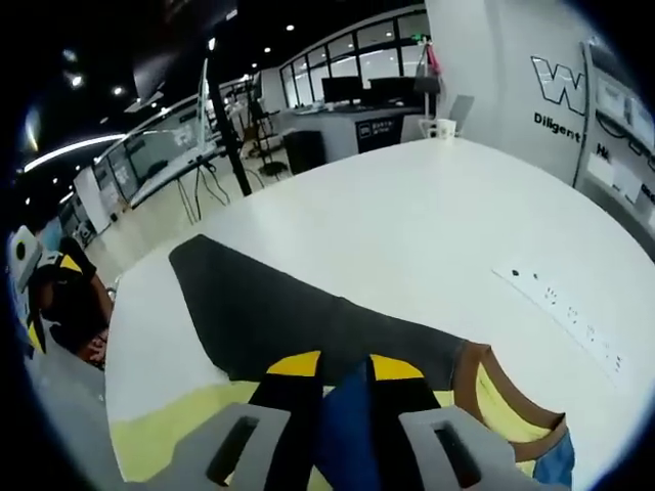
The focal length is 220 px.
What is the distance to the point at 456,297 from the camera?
0.194 meters

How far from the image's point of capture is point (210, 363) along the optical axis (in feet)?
0.559

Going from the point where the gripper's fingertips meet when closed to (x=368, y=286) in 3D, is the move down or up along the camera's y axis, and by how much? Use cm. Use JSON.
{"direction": "up", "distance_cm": 2.4}

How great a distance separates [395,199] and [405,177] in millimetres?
103

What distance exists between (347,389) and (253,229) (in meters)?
0.286

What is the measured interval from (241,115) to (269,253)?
4.643 m

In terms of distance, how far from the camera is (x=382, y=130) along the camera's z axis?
1.821 m

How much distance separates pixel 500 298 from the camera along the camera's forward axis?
0.592 ft

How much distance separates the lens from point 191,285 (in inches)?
10.07

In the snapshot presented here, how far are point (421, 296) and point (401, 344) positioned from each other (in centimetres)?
5.7

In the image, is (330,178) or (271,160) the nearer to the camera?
(330,178)

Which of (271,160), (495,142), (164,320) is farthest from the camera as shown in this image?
(271,160)

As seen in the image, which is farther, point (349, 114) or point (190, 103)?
point (190, 103)

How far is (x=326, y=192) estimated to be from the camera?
393 millimetres

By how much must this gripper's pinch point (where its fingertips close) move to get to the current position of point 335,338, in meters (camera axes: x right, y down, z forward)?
(-0.016, 0.016, 0.053)

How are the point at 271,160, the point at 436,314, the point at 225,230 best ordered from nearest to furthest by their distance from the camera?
the point at 436,314, the point at 225,230, the point at 271,160

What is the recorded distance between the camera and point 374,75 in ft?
9.213

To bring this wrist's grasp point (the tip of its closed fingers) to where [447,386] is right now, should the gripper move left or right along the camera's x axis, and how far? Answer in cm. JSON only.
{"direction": "right", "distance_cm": 7.2}

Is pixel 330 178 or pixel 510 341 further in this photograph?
pixel 330 178

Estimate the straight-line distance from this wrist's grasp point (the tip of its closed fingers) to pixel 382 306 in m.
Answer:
0.079

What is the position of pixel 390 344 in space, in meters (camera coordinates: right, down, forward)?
(0.042, 0.074, 0.169)

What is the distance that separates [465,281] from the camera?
0.675 ft

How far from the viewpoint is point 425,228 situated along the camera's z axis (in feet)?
0.916

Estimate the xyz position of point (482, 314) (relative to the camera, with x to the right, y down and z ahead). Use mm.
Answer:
(138, 56, 173)

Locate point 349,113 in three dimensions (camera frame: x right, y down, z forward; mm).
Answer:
(75, -1280, 1617)

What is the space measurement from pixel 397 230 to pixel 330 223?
9.9 cm

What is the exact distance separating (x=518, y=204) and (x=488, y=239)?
168mm
